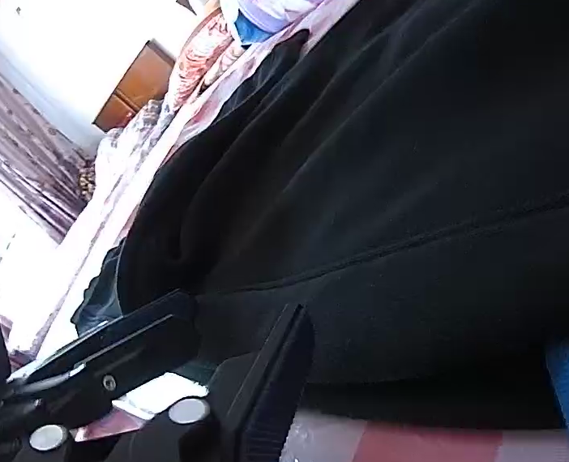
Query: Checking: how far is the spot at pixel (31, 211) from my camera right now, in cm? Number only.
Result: 411.0
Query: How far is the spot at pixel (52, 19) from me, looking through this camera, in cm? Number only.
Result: 330.6
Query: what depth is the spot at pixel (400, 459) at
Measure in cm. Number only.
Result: 14.4
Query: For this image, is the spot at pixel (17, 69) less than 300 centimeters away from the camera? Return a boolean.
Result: False
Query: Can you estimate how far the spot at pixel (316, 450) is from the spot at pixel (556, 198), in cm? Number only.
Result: 12.6
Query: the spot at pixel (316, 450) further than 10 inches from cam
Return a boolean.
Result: False
